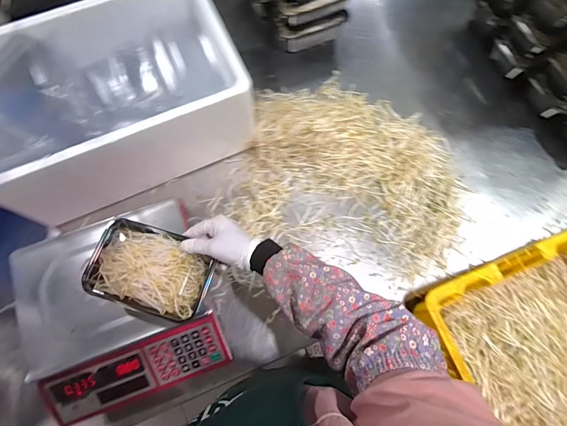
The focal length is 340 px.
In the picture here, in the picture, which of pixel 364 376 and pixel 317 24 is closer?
pixel 364 376

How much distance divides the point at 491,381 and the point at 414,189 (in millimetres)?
389

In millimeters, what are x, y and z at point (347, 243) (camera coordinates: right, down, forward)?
(132, 63, 699)

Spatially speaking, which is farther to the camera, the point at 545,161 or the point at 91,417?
the point at 545,161

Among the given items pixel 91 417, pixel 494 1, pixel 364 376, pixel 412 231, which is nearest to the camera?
pixel 364 376

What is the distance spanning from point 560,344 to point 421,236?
332mm

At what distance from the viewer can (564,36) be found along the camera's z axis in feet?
2.27

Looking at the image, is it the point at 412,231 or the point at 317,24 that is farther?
the point at 317,24

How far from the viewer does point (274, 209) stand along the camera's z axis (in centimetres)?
71.1

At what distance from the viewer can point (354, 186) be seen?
73.5cm

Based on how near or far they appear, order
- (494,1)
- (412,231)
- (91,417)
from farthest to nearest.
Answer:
(494,1) > (412,231) > (91,417)

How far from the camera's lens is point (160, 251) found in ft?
1.70

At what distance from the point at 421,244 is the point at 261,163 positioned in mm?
379

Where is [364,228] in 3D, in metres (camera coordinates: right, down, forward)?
(0.171, 0.033, 0.710)

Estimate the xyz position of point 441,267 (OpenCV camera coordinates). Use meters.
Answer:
(0.318, 0.110, 0.680)

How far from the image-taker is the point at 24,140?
1.783 feet

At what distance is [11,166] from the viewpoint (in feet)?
1.77

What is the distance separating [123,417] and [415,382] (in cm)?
53.0

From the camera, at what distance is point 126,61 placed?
653 mm

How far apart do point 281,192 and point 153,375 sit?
0.41 meters

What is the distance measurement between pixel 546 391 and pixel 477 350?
4.76 inches

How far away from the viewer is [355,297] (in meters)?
0.42

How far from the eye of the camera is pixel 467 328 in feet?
2.20
